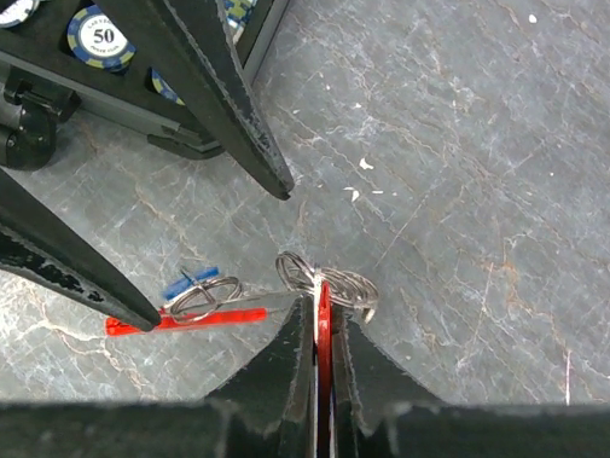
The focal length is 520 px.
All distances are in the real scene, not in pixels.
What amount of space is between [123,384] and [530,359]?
0.29 meters

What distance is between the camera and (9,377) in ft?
1.06

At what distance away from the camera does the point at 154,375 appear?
1.102 ft

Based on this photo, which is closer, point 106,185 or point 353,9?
point 106,185

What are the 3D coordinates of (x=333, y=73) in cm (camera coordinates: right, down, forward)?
(2.2, -11.7, 39.8)

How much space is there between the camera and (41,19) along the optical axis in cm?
31.6

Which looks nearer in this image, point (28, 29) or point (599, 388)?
point (28, 29)

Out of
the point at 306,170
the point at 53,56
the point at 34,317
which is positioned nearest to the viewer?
the point at 53,56

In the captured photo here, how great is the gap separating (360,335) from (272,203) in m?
0.26

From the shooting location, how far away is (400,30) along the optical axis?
0.41 m

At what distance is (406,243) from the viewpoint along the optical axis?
14.96 inches

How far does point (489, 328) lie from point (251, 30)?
0.865 feet

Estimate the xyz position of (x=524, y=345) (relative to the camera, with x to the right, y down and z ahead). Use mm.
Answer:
(164, 87, 378)

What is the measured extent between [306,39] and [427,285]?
206mm

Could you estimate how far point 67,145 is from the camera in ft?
1.17

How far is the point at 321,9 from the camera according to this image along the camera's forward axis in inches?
16.02

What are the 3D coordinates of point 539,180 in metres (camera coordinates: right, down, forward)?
(0.187, -0.038, 0.407)

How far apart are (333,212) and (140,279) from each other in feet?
0.46

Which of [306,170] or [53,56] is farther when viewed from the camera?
[306,170]

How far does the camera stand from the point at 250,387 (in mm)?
83

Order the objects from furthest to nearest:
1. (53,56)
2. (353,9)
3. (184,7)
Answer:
(353,9) → (53,56) → (184,7)

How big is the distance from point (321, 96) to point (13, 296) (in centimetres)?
24.8

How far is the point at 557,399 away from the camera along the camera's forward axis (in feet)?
1.23
